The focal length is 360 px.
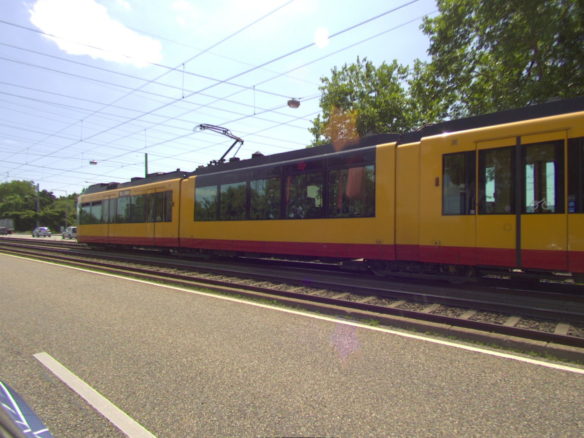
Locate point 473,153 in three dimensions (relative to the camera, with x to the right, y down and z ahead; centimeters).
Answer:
(380, -134, 754)

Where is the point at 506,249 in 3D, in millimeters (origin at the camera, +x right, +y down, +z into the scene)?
(4206, 575, 7044)

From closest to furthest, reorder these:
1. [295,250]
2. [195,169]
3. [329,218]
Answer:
1. [329,218]
2. [295,250]
3. [195,169]

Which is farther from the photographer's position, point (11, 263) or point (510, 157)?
point (11, 263)

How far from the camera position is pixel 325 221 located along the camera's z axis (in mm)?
10074

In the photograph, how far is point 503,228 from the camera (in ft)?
23.3

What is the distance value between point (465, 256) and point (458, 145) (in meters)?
2.32

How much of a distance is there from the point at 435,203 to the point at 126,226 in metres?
15.5

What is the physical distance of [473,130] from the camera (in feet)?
25.4

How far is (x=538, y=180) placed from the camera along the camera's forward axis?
6.72m

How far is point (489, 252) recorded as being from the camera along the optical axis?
727cm

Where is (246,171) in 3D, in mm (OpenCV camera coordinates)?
(-1542, -1576, 12474)

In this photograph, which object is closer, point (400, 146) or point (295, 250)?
point (400, 146)

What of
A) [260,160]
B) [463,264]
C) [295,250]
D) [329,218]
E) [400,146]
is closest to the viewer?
[463,264]

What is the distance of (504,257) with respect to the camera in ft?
23.3

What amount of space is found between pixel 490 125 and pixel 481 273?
10.0 ft

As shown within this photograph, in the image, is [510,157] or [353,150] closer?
[510,157]

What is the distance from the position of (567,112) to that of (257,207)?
9.18 meters

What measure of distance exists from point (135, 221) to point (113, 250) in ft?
11.3

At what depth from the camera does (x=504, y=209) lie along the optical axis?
709cm

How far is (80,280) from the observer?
32.9 ft

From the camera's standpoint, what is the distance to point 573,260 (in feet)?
20.8

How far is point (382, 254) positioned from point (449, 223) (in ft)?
5.88
